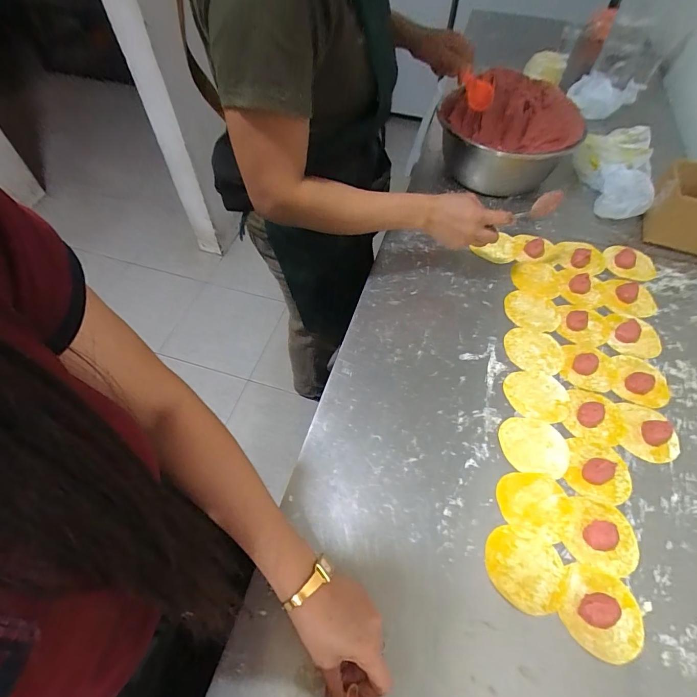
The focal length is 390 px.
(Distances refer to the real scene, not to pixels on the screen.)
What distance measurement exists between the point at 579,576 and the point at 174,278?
1704 millimetres

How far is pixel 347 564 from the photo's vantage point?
0.451m

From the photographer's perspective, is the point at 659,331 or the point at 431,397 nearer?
the point at 431,397

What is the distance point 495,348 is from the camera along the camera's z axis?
60.9cm

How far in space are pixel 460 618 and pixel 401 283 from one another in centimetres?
47.9

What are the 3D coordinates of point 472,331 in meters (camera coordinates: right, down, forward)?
(0.197, -0.027, 0.624)

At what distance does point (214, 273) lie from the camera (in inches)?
70.67

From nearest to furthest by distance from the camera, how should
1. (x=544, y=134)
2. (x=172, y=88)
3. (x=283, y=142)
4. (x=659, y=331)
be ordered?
(x=283, y=142), (x=659, y=331), (x=544, y=134), (x=172, y=88)

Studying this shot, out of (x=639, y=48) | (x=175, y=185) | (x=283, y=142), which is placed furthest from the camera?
(x=175, y=185)

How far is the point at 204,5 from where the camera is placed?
48.0 cm

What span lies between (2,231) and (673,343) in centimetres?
80.3

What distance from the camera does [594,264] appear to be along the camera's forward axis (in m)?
0.692

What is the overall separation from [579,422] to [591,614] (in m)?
0.228

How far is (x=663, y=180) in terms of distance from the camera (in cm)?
73.1

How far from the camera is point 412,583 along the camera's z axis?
1.440ft

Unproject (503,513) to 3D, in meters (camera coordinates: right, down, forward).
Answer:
(0.189, 0.201, 0.480)

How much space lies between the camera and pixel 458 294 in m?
0.669

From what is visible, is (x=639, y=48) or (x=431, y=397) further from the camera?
(x=639, y=48)

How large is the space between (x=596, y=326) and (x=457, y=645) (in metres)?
0.496

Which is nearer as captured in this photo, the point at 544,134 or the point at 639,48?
the point at 544,134

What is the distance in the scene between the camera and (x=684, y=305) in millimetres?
654

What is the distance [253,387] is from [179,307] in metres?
0.509

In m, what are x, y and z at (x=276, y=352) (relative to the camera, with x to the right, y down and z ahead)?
(-0.273, 0.017, 1.494)
